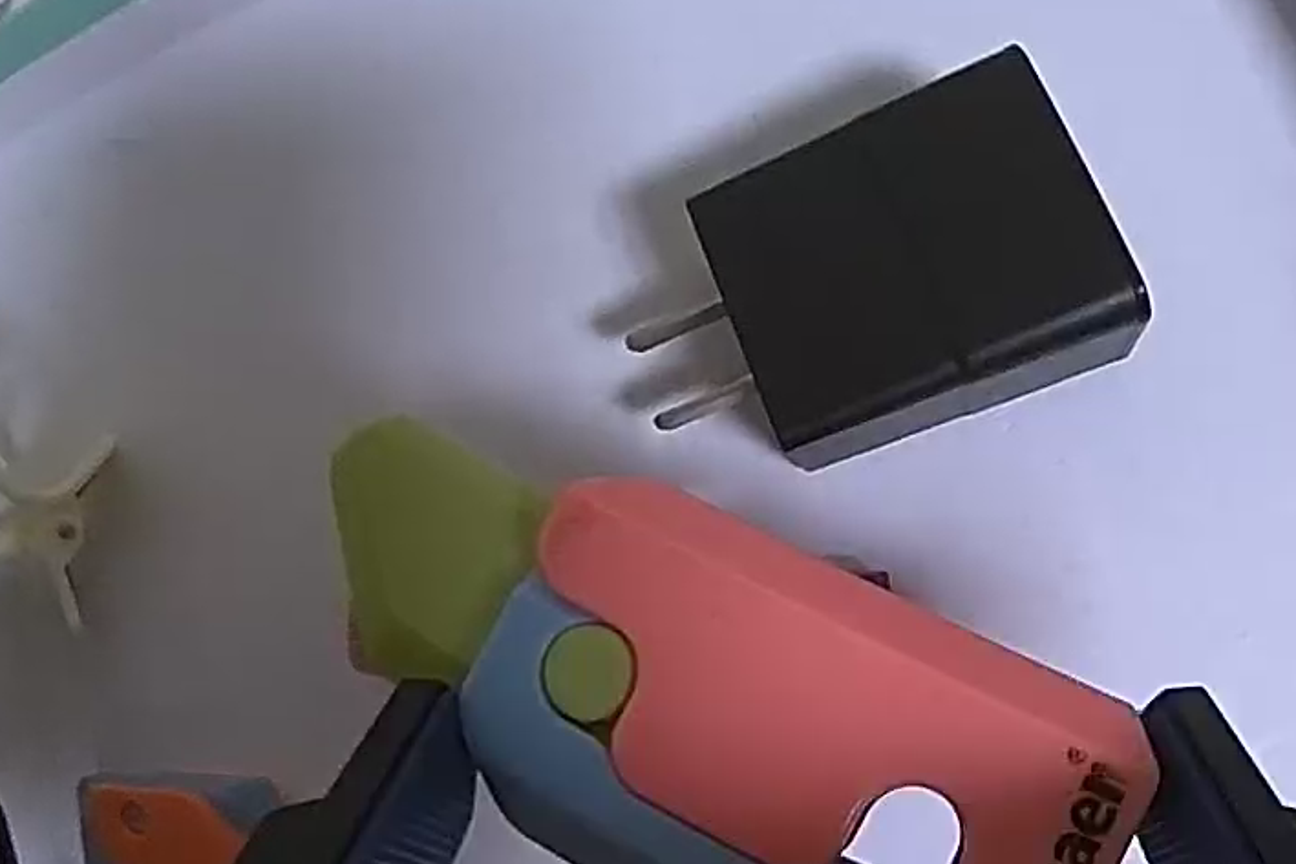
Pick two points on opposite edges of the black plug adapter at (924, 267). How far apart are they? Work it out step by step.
True size ≈ 5.1 cm
Opposite edges: (742, 352), (1098, 186)
Size in the image = √((1098 - 742)² + (352 - 186)²) = 393 px
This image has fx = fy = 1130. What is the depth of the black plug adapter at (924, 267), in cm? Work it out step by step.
Depth = focal length · true size / size in the image = 1130 · 5.1 / 393 = 14.7 cm
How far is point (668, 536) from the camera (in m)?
0.117
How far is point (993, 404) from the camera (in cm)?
16.0
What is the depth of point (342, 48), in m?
0.192
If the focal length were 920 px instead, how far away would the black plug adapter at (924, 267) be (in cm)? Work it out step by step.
Depth = focal length · true size / size in the image = 920 · 5.1 / 393 = 11.9 cm
